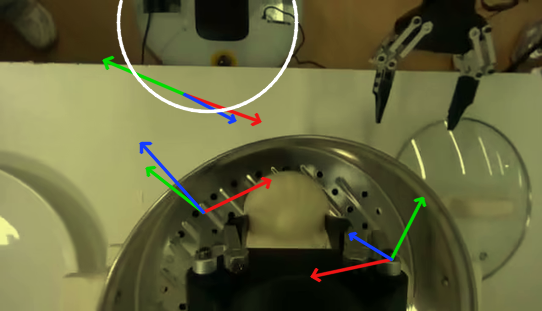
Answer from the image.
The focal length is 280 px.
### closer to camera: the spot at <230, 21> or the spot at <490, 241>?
spot at <490, 241>

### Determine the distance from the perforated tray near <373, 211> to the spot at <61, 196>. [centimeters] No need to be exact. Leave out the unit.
40

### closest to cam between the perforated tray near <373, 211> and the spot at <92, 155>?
perforated tray near <373, 211>

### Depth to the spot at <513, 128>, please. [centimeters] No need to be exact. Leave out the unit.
50

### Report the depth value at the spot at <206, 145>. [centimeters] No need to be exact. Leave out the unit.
40

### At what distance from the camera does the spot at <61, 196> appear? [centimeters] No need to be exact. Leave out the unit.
37

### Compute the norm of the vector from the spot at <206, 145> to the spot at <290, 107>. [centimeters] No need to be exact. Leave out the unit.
14

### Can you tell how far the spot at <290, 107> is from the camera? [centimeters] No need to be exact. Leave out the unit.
43

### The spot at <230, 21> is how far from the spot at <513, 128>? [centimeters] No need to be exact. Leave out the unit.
77

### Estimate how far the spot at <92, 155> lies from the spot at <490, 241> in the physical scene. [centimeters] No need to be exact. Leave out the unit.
66

